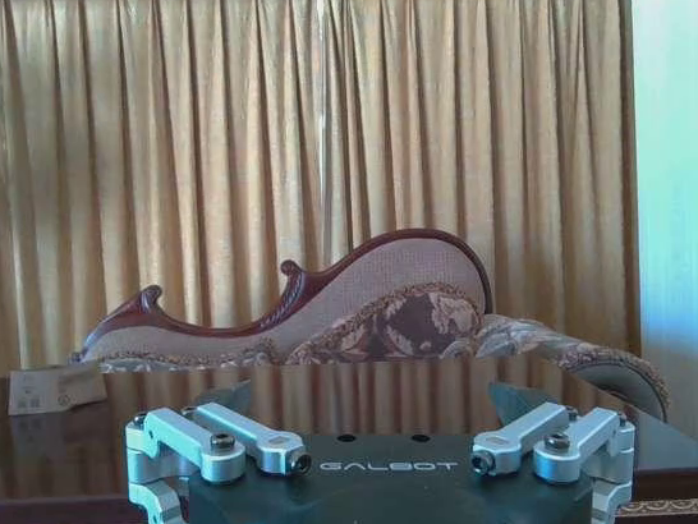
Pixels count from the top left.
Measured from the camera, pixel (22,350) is 247cm away.
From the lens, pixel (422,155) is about 259cm away.
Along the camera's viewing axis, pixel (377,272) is 197cm out.
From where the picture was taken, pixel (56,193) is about 249cm away.
